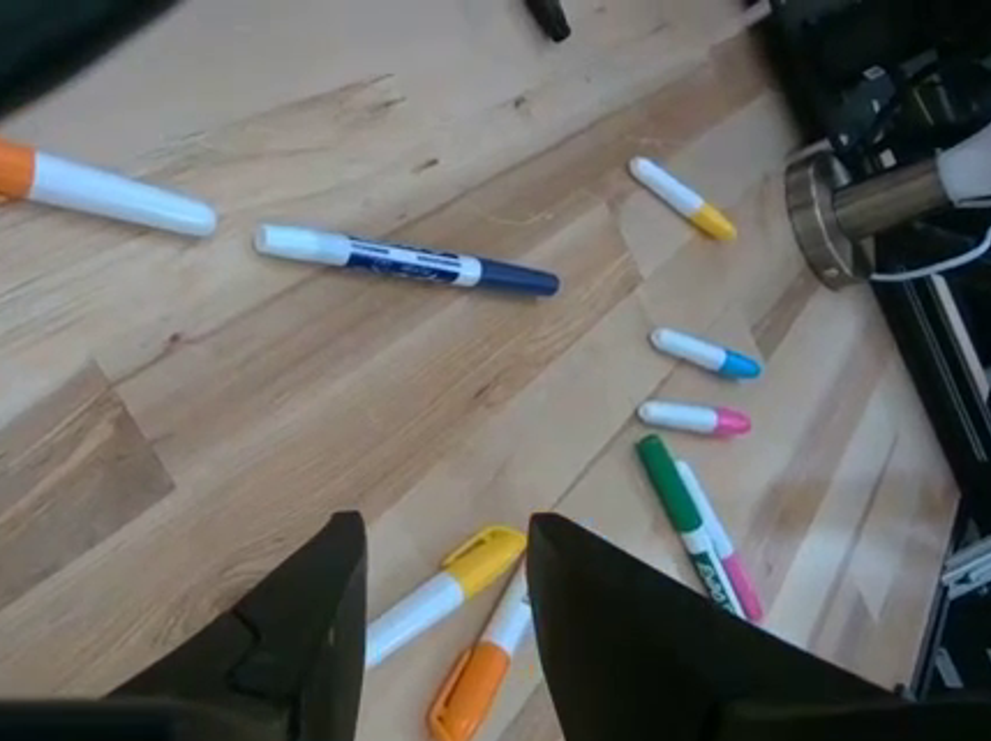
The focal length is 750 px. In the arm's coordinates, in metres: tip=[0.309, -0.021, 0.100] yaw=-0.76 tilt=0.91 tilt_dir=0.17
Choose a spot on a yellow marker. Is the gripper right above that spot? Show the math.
Yellow marker: pixel (650, 174)
Spot straight below the gripper: (165, 609)
Error right in the image ≈ 0.228 m
Error up in the image ≈ 0.232 m
Image right, in the arm's axes = (cos(yaw), sin(yaw)) = (cos(-0.76), sin(-0.76)) = (0.725, -0.689)
Image up, in the arm's axes = (-sin(yaw), cos(yaw)) = (0.689, 0.725)
Move = error right × image right + error up × image up = 0.228 × (0.725, -0.689) + 0.232 × (0.689, 0.725) = (0.325, 0.011) m
New position = tip + move = (0.309, -0.021) + (0.325, 0.011) = (0.634, -0.010) m
Distance to move = √(0.325² + 0.011²) = 0.325 m
Lined up (within 0.02 m)? 0.325 ≥ 0.02, so no
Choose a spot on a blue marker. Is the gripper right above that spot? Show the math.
Blue marker: pixel (296, 243)
Spot straight below the gripper: (165, 609)
Error right in the image ≈ 0.027 m
Error up in the image ≈ 0.115 m
Image right, in the arm's axes = (cos(yaw), sin(yaw)) = (cos(-0.76), sin(-0.76)) = (0.725, -0.689)
Image up, in the arm's axes = (-sin(yaw), cos(yaw)) = (0.689, 0.725)
Move = error right × image right + error up × image up = 0.027 × (0.725, -0.689) + 0.115 × (0.689, 0.725) = (0.099, 0.065) m
New position = tip + move = (0.309, -0.021) + (0.099, 0.065) = (0.408, 0.044) m
Distance to move = √(0.099² + 0.065²) = 0.118 m
Lined up (within 0.02 m)? 0.118 ≥ 0.02, so no
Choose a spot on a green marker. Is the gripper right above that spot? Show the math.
Green marker: pixel (654, 458)
Spot straight below the gripper: (165, 609)
Error right in the image ≈ 0.214 m
Error up in the image ≈ 0.078 m
Image right, in the arm's axes = (cos(yaw), sin(yaw)) = (cos(-0.76), sin(-0.76)) = (0.725, -0.689)
Image up, in the arm's axes = (-sin(yaw), cos(yaw)) = (0.689, 0.725)
Move = error right × image right + error up × image up = 0.214 × (0.725, -0.689) + 0.078 × (0.689, 0.725) = (0.209, -0.091) m
New position = tip + move = (0.309, -0.021) + (0.209, -0.091) = (0.518, -0.112) m
Distance to move = √(0.209² + (-0.091)²) = 0.228 m
Lined up (within 0.02 m)? 0.228 ≥ 0.02, so no
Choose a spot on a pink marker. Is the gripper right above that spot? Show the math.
Pink marker: pixel (666, 414)
Spot straight below the gripper: (165, 609)
Error right in the image ≈ 0.225 m
Error up in the image ≈ 0.101 m
Image right, in the arm's axes = (cos(yaw), sin(yaw)) = (cos(-0.76), sin(-0.76)) = (0.725, -0.689)
Image up, in the arm's axes = (-sin(yaw), cos(yaw)) = (0.689, 0.725)
Move = error right × image right + error up × image up = 0.225 × (0.725, -0.689) + 0.101 × (0.689, 0.725) = (0.233, -0.082) m
New position = tip + move = (0.309, -0.021) + (0.233, -0.082) = (0.542, -0.103) m
Distance to move = √(0.233² + (-0.082)²) = 0.247 m
Lined up (within 0.02 m)? 0.247 ≥ 0.02, so no
